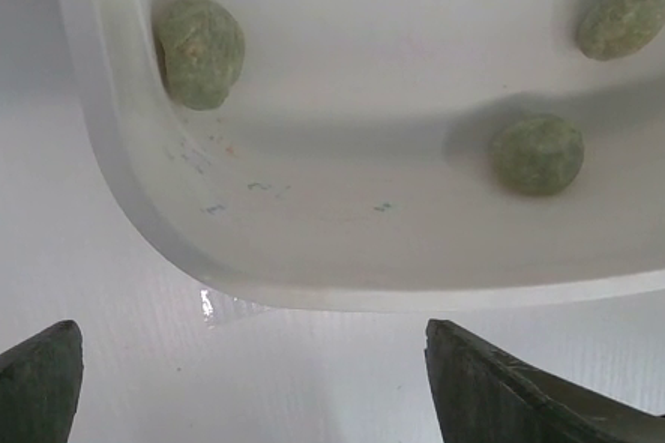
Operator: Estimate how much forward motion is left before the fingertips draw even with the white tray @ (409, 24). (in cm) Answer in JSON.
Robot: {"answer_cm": 12.7}
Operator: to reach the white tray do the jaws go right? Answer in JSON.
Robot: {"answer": true}
